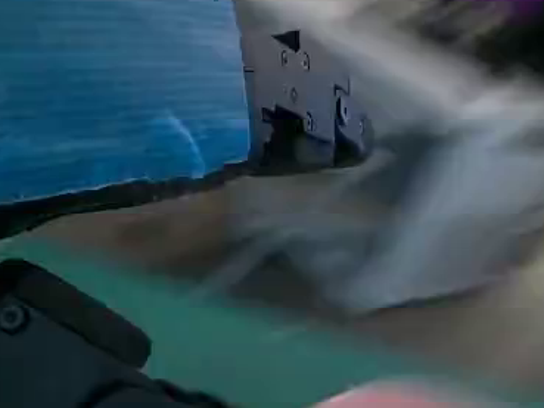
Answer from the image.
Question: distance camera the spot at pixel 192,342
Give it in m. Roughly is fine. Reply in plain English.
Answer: Maybe 0.4 m.

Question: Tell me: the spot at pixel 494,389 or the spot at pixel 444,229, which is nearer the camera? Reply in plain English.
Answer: That's the spot at pixel 494,389.

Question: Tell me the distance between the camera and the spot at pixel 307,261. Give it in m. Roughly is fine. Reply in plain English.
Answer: It's roughly 1.6 m from the lens.

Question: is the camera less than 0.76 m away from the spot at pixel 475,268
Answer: Nope

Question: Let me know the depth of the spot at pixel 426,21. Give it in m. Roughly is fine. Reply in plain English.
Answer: The camera is 1.5 m from the spot at pixel 426,21.

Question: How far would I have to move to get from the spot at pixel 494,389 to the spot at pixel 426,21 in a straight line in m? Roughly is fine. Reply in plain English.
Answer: The distance is about 1.2 m.

